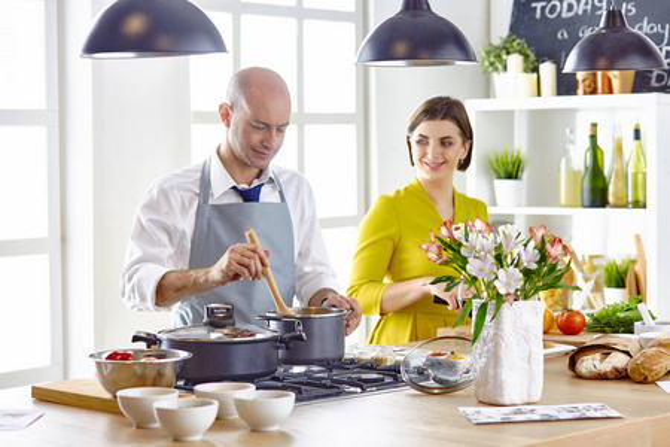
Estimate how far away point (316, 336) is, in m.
2.830
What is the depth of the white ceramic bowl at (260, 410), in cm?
224.8
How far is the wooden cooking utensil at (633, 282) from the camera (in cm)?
528.1
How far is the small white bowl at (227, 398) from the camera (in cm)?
237.1
